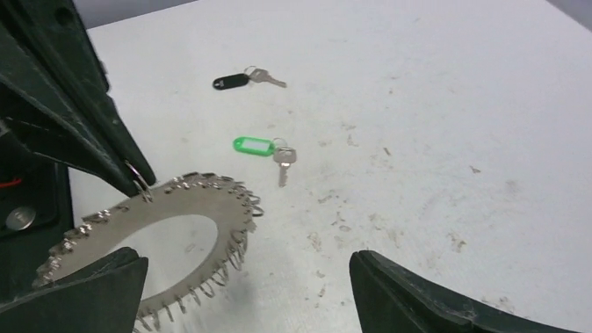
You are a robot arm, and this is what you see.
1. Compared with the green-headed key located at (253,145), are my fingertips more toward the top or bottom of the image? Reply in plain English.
The fingertips are closer to the bottom edge than the green-headed key located at (253,145).
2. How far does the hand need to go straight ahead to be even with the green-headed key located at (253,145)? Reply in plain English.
Roughly 25.6cm ahead of the tips.
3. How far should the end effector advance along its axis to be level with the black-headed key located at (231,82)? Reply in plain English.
Estimated 36.5cm.
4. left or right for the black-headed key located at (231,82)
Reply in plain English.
Pretty sure it's left.
